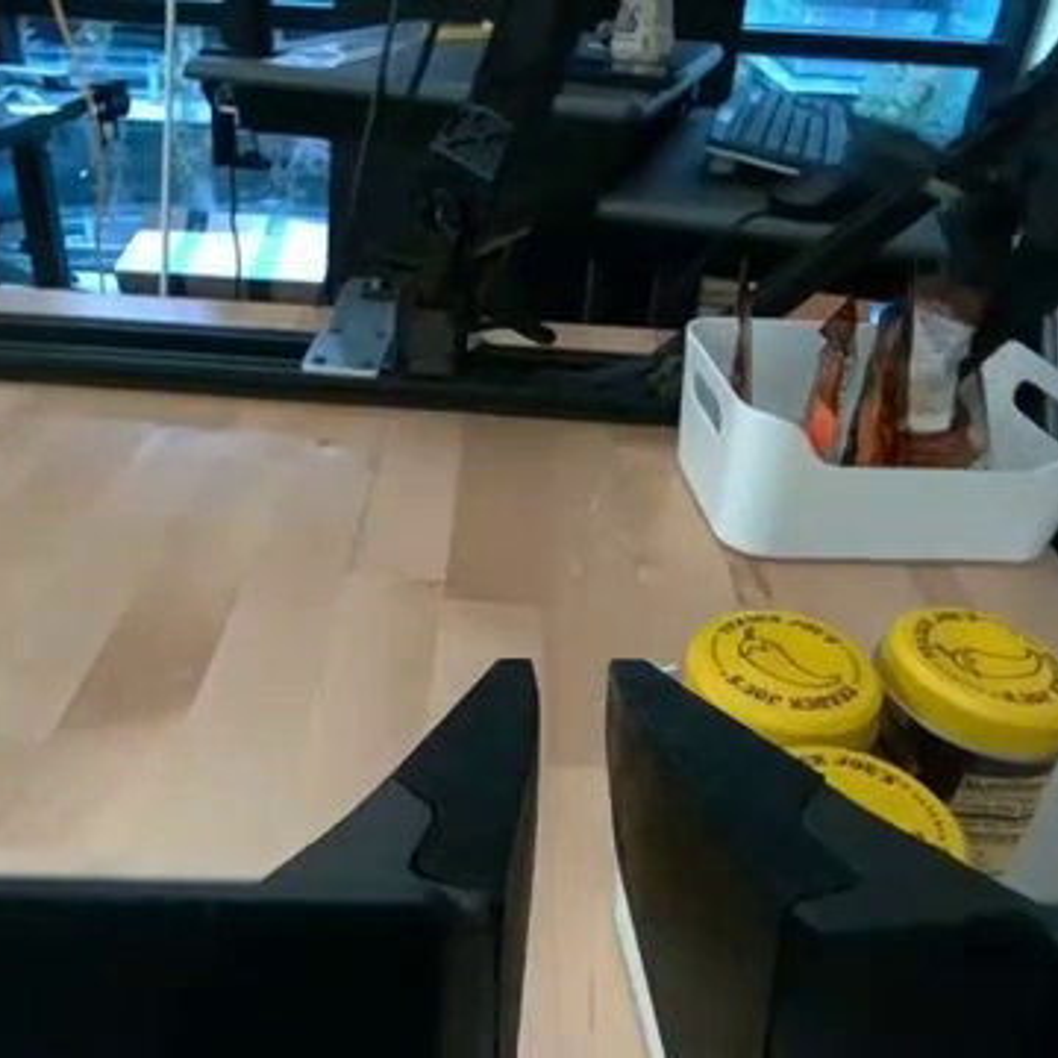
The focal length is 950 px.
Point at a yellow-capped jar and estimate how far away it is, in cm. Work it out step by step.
Position in the image: (777, 671)
Edges: (685, 674), (879, 683)
Apparent size = sqrt((879 - 685)^2 + (683 - 674)^2) = 194 px
True size ≈ 4.7 cm
Depth = focal length * true size / apparent size = 950 * 4.7 / 194 = 23.0 cm
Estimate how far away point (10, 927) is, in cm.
3.5
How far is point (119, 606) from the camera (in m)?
0.430
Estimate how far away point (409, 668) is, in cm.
40.5
